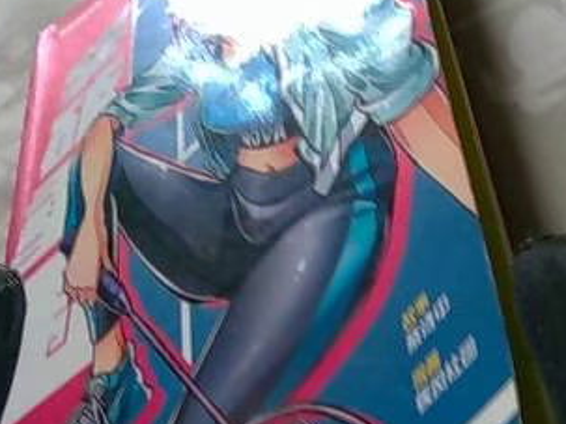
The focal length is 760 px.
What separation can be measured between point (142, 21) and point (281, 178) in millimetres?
89

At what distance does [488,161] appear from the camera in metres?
0.129

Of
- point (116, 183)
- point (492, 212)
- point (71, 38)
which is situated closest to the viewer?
point (492, 212)

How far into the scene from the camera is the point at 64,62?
0.236 meters

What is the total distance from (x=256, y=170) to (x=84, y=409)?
0.063m

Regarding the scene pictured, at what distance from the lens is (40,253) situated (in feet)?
0.635

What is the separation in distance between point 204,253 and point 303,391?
4.2 centimetres

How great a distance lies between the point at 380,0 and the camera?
14.6 centimetres

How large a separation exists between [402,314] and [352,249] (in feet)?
0.054

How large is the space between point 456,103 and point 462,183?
0.016 meters

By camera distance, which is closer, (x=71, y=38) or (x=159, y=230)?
(x=159, y=230)

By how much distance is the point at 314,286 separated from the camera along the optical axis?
128 mm

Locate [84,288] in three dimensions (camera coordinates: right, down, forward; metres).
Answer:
(-0.047, 0.018, 0.174)

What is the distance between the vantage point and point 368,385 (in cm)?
11.3

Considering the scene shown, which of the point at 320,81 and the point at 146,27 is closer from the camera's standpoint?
the point at 320,81

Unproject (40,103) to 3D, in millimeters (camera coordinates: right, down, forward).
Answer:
(-78, -34, 237)

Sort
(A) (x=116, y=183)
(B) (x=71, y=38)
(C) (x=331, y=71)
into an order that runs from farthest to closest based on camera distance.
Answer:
1. (B) (x=71, y=38)
2. (A) (x=116, y=183)
3. (C) (x=331, y=71)

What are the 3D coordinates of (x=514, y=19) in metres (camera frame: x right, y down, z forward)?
(0.043, -0.035, 0.138)

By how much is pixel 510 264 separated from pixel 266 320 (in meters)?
0.045

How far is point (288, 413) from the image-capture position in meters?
0.121

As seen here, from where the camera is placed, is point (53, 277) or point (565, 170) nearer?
point (565, 170)

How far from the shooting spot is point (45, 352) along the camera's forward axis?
17.3 centimetres

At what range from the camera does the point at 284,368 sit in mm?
125
